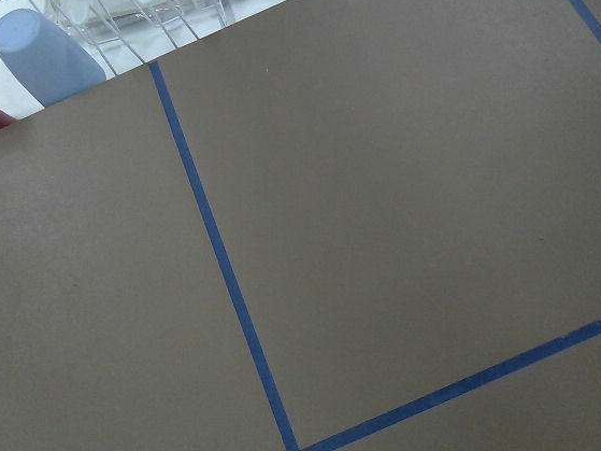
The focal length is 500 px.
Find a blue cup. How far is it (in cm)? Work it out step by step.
Location: (46, 54)
Edges: (20, 81), (68, 34)
Size in pixels = √((68 − 20)² + (81 − 34)²) = 67 px
True size ≈ 6.7 cm
Depth = focal length × true size / size in pixels = 500 × 6.7 / 67 = 50.0 cm
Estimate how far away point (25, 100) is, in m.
0.627
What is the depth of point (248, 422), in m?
0.416
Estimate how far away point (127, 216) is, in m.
0.480
